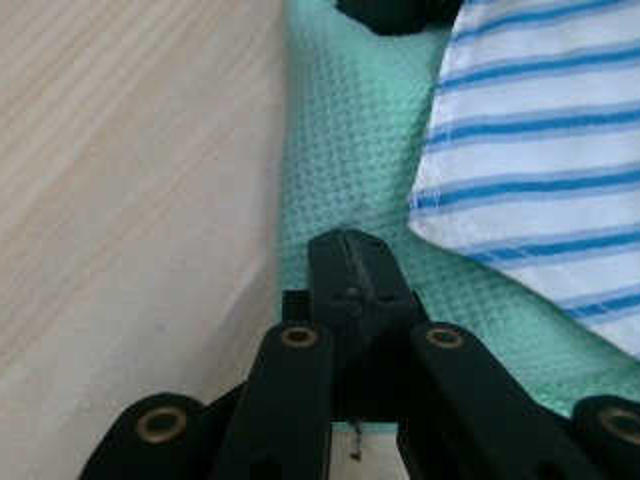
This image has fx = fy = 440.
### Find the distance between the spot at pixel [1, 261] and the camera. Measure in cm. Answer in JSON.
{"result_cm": 11.4}

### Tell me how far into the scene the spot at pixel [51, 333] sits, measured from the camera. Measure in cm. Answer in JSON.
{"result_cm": 10.9}

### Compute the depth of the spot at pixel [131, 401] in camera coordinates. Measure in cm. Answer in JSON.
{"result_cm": 10.6}

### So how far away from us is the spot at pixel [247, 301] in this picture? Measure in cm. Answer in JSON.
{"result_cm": 11.4}

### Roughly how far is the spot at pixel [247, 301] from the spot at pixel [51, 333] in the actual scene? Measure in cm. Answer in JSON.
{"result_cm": 5.1}

